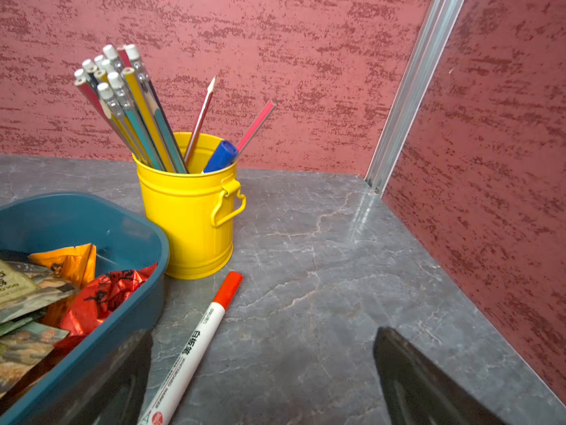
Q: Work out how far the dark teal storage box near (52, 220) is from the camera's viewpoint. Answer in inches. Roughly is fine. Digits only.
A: 8
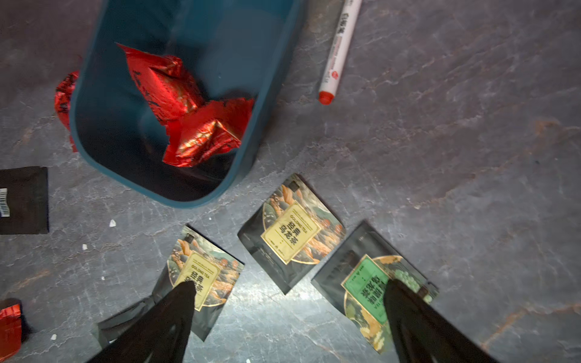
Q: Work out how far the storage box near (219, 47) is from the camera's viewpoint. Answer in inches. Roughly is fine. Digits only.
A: 9
